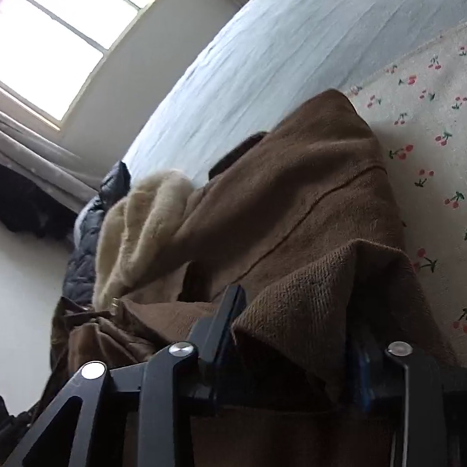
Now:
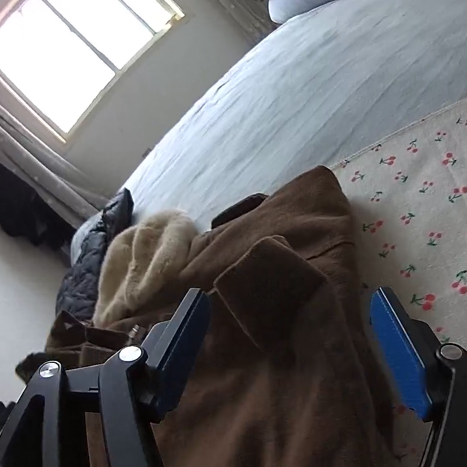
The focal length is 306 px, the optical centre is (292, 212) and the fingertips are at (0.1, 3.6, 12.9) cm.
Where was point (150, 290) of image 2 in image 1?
[144, 259]
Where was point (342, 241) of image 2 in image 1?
[370, 166]
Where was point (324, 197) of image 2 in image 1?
[339, 119]
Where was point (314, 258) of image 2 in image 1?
[338, 190]
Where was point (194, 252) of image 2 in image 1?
[190, 209]
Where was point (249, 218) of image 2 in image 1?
[248, 158]
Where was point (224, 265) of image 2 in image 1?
[222, 216]
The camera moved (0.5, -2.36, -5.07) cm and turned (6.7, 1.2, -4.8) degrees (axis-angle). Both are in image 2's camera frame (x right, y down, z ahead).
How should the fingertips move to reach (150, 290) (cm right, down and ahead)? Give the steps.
Match in image 1: (144, 259)
Lens distortion: too large to triangulate
Depth ≈ 32.7 cm
Right of the camera ≈ -16.8 cm
Down from the camera ≈ 9.2 cm
Offset = (right, down, depth) − fingertips = (-16.8, 9.2, 32.7) − (0.1, 3.6, 12.9) = (-16.9, 5.6, 19.8) cm
Between the fingers? no
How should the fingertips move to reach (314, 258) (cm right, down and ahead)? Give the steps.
Match in image 1: (338, 190)
Lens distortion: small
Corrected for the turn = (338, 190) rotated by (-6.7, -1.2, 4.8) degrees = (332, 229)
Disparity in y = 229 − 258 = -29 px
Pixels from centre = 229 − 212 = 17 px
Depth = (focal length × move down − pixels from centre × move ahead) ÷ disparity = (306 × (-2.36) − 17 × (-5.07)) ÷ (-29) = (-722.16 − (-86.19)) ÷ (-29) = -635.97 ÷ (-29) = 21.9 cm
Right of the camera = (x − centre x) × depth ÷ focal length = (314 − 292) × 21.9 ÷ 306 = 1.6 cm
Down from the camera = (y − centre y) × depth ÷ focal length = (258 − 212) × 21.9 ÷ 306 = 3.3 cm
Offset = (right, down, depth) − fingertips = (1.6, 3.3, 21.9) − (0.1, 3.6, 12.9) = (1.5, -0.3, 9.0) cm
Between the fingers? no
